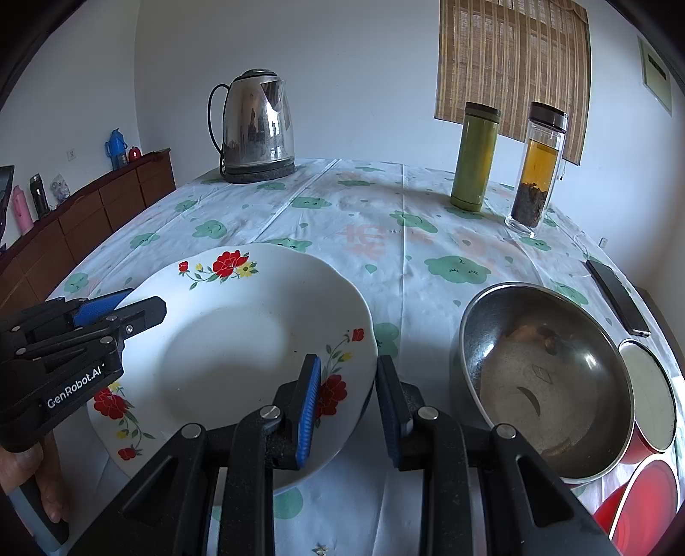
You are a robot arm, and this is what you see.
Let me know the depth of the glossy round floral plate @ [239, 342]. A rough figure will do. Answer: Somewhere near 159 millimetres.
What's the camera depth reading for the spot at pixel [516, 380]? A rough figure will do. Answer: The camera is 127 millimetres from the spot at pixel [516, 380].
hey which is further back, the spot at pixel [390, 195] or the spot at pixel [452, 326] Answer: I think the spot at pixel [390, 195].
What's the z-distance of the spot at pixel [193, 210] from the camera? A rough figure will do. Answer: Somewhere near 368 millimetres.
